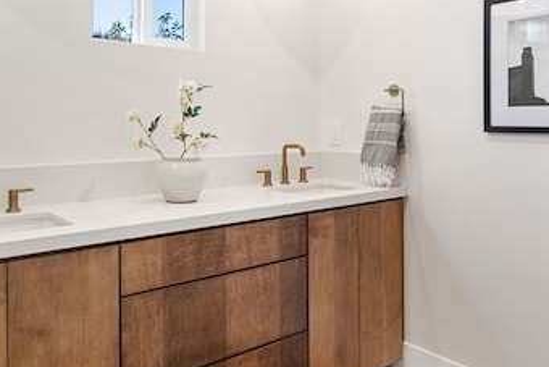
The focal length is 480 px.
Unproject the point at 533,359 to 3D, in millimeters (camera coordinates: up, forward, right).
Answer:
(-693, 2175, 1022)

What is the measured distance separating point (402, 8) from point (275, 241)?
4.43 feet

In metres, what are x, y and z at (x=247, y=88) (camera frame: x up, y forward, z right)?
(0.51, 2.55, -0.15)

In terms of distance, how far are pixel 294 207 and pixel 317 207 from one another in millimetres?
134

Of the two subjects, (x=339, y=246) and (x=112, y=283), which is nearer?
(x=112, y=283)

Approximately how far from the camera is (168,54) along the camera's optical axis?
221cm

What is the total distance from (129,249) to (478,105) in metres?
1.61

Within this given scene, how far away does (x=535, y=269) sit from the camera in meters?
2.13

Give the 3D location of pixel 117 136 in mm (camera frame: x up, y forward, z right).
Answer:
(210, 2092, -709)

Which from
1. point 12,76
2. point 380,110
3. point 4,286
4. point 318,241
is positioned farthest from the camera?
point 380,110

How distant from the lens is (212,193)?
232cm

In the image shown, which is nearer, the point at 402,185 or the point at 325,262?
the point at 325,262

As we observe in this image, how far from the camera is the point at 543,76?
78.7 inches

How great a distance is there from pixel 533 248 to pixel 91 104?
1.92 m

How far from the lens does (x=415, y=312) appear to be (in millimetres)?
2553

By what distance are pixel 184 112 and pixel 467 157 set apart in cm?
128

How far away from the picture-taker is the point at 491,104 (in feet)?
7.08

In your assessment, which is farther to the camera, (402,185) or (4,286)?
(402,185)

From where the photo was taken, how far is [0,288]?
1291mm

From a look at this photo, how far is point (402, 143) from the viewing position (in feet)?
8.20

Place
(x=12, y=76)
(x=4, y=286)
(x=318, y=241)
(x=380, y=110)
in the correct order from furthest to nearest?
(x=380, y=110) → (x=318, y=241) → (x=12, y=76) → (x=4, y=286)

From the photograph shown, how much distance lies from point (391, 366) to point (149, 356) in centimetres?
148

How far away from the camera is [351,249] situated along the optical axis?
2.25 metres
